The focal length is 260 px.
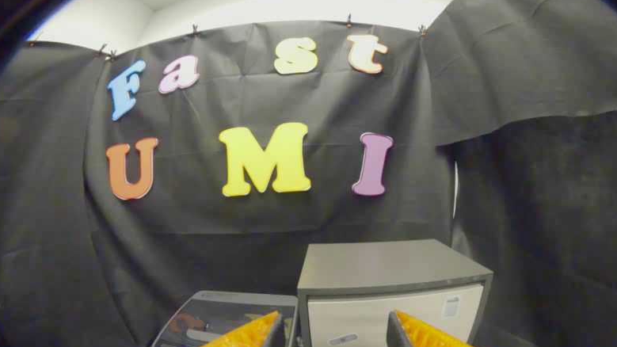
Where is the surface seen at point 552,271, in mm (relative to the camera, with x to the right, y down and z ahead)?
(700, 284, 418)

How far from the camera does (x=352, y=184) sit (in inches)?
37.99

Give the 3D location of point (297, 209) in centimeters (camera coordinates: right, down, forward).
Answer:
(-4.3, 15.4, 95.4)

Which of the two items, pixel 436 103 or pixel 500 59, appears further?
pixel 436 103

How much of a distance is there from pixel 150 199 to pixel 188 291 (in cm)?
49.6

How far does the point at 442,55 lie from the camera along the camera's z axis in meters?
0.912

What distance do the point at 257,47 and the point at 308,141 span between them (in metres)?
0.568

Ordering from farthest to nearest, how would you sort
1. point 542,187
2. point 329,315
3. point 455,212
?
1. point 455,212
2. point 542,187
3. point 329,315

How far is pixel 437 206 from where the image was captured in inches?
36.76

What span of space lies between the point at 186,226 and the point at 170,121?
0.518 m

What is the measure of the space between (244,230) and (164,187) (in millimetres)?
415

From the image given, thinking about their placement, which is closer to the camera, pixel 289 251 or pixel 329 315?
pixel 329 315

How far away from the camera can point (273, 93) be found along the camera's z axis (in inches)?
38.35

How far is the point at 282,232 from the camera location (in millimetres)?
949

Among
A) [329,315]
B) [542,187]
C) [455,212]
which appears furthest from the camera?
[455,212]

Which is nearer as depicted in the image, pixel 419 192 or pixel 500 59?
pixel 500 59

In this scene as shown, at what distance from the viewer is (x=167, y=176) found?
95.7cm

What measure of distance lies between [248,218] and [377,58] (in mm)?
953

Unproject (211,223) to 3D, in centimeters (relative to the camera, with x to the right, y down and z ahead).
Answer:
(-38.9, 21.3, 94.7)

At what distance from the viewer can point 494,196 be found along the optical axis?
28.19 inches

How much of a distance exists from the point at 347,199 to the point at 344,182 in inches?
2.91

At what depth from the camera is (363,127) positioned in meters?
0.983

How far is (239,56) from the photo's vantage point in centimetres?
98.5
